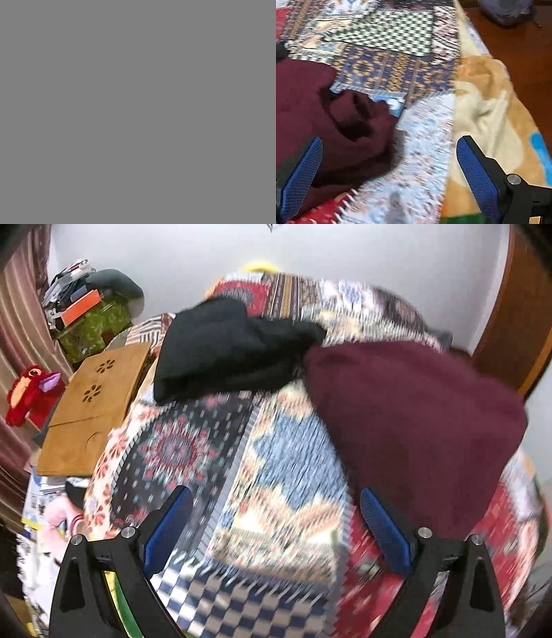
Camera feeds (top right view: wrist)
how far between the grey bag at [506, 3] and the spot at pixel [317, 19]
Measure in cm.
122.8 cm
how far between the spot at pixel [489, 154] and the bedspread at [394, 55]
Measure in cm.
30.7 cm
how far between the spot at pixel [534, 168] and the beige blanket at [491, 106]
Measure in cm.
12.5 cm
